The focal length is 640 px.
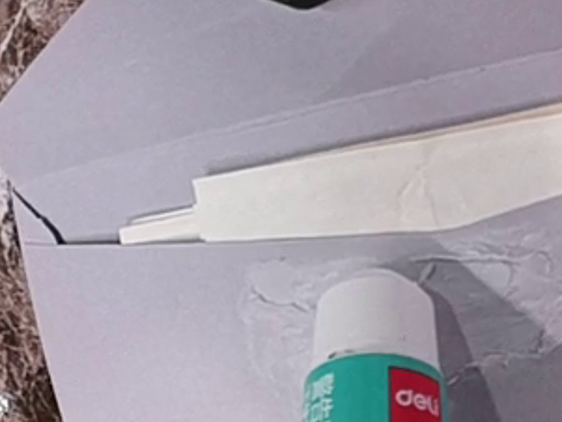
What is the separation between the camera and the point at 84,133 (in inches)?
5.47

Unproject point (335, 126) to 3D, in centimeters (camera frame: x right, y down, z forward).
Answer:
(1.0, -1.6, 12.1)

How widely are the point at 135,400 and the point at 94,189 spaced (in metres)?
0.052

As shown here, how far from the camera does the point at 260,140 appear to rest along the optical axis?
12.7 centimetres

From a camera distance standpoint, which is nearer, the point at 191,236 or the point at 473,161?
the point at 473,161

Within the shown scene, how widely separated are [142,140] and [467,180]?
0.225 ft

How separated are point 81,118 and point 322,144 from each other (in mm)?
55

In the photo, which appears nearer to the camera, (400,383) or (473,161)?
(400,383)

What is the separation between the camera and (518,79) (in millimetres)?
107

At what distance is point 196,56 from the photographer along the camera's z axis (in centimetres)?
12.1

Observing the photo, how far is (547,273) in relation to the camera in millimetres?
110

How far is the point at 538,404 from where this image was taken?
0.114 m

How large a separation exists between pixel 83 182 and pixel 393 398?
0.298ft

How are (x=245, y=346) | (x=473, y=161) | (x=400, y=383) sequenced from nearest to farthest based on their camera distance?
(x=400, y=383) < (x=473, y=161) < (x=245, y=346)

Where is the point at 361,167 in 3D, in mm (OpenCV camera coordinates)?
(15, -8, 119)

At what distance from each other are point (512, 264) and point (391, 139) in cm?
3.3

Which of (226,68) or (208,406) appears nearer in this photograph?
(226,68)

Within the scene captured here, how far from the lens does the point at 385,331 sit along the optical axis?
0.097 meters

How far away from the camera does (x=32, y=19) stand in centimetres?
15.3

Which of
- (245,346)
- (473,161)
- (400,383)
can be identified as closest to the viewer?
(400,383)

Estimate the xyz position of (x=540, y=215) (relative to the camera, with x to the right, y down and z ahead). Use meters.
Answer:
(0.047, 0.001, 0.109)

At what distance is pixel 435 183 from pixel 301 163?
2.6 centimetres

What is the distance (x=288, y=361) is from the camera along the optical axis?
0.132 m
